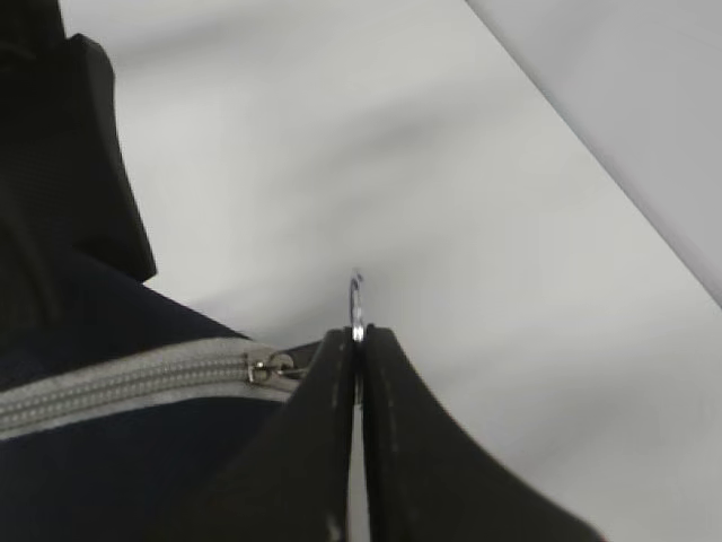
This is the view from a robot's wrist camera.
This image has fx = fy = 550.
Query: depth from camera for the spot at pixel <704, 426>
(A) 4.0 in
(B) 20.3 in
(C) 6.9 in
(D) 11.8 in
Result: D
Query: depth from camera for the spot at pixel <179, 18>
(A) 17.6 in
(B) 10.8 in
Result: A
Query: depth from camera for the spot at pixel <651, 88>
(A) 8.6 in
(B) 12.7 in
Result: B
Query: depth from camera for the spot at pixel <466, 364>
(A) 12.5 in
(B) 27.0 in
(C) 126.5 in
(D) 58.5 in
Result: A
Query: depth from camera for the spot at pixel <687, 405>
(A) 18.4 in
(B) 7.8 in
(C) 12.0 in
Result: C
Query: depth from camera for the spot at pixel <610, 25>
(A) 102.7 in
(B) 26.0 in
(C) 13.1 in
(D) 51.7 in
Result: C
